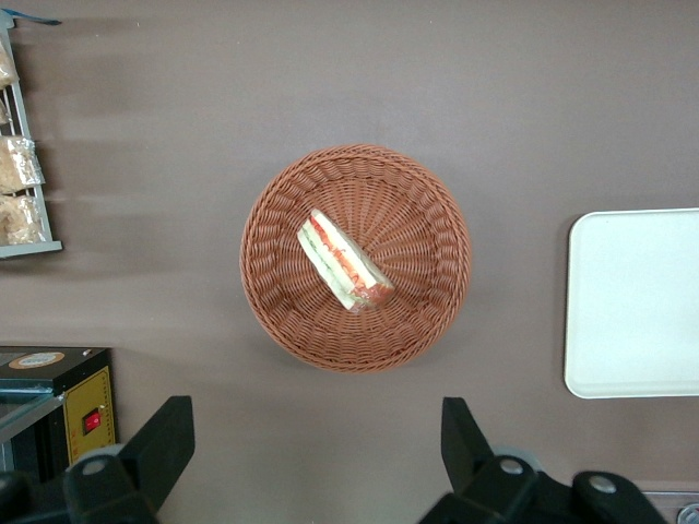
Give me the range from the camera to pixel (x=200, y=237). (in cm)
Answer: Estimated at 59.6 cm.
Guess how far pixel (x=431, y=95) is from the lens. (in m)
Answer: Close to 0.558 m.
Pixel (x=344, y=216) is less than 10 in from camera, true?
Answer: No.
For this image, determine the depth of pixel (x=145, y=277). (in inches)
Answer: Estimated at 23.9 in.
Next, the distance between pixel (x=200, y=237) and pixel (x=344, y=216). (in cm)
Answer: ~20.7 cm
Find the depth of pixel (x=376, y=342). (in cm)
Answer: Its depth is about 58.3 cm.
